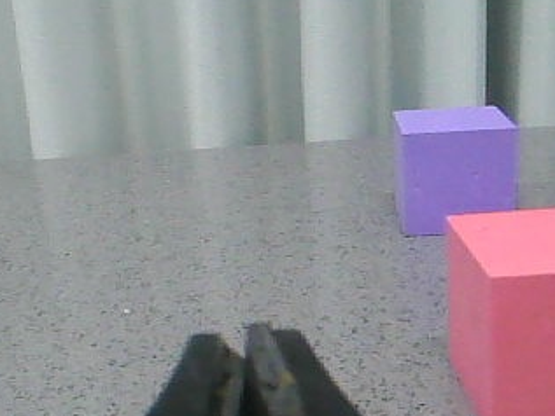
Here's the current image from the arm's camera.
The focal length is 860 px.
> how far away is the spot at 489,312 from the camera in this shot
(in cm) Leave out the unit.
28.4
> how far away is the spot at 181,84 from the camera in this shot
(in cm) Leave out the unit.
71.9
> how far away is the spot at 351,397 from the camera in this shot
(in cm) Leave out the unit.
32.9
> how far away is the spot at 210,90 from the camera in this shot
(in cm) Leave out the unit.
70.5
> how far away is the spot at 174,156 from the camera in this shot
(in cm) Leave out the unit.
69.8
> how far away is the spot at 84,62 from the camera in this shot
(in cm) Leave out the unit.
71.3
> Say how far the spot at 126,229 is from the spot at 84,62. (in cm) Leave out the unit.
23.9
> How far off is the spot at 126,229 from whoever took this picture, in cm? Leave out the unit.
53.0
